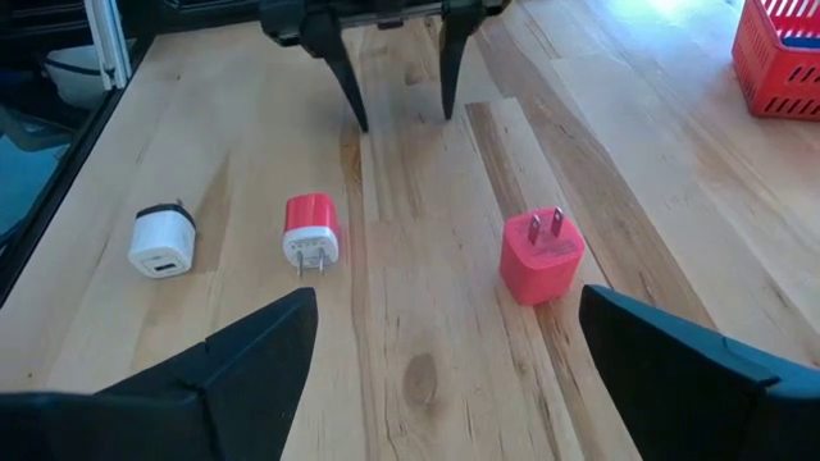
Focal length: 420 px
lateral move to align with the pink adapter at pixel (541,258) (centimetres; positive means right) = +4.8
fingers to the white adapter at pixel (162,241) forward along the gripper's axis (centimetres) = 12.6
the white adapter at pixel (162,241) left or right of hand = left
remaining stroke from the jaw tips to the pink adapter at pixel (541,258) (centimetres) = 8.7
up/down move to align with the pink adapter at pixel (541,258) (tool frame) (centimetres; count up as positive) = -2.7
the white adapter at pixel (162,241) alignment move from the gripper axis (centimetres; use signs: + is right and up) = -16.0, -3.4
